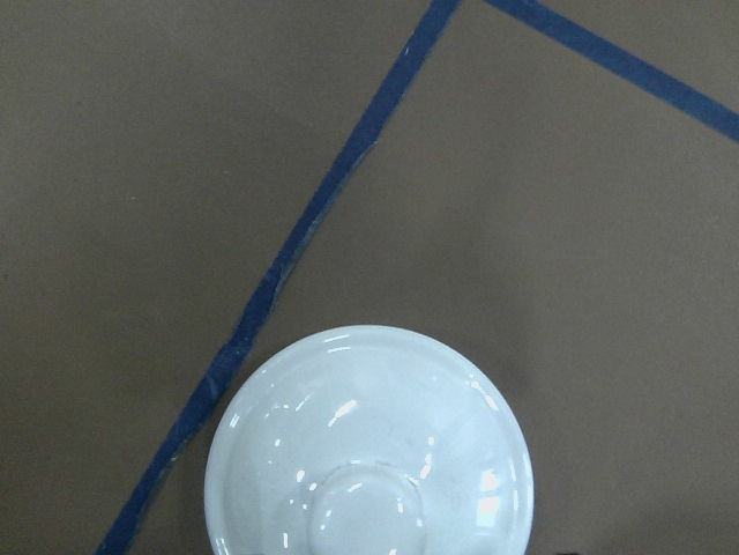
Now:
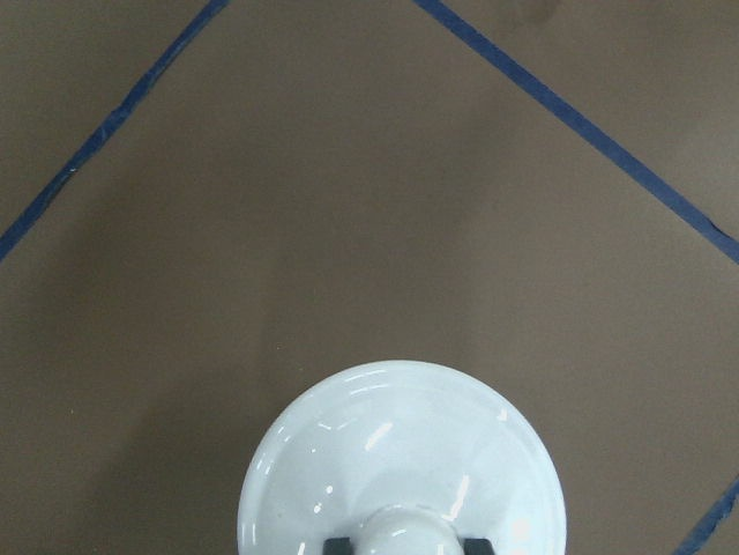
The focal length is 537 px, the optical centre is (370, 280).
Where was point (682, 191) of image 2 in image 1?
out of view
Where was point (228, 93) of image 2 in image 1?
[402, 290]
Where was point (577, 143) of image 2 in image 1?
out of view
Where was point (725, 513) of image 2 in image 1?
out of view
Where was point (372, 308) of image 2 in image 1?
out of view
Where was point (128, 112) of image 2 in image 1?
[249, 348]
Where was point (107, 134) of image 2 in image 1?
[222, 389]
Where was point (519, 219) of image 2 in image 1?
out of view
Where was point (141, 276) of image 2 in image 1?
out of view
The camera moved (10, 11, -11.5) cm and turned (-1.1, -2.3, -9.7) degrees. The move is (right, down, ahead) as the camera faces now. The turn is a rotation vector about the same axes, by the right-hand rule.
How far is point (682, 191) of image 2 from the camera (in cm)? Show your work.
Same point in image 1: out of view, so can't triangulate
Depth by eye: about 29.5 cm
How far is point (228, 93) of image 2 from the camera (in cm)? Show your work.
Same point in image 1: (402, 290)
Lens distortion: small
Without the rotation = (402, 290) rotated by (1.1, 2.3, 9.7) degrees = (422, 287)
Disparity in x = 422 - 228 = 194 px
Pixels from centre = 422 - 370 = 52 px
Depth = (focal length * move right - pixels from centre * move ahead) / disparity = (537 * 10 - 52 * (-11.5)) / 194 = (5370 - (-598)) / 194 = 5968 / 194 = 30.8 cm
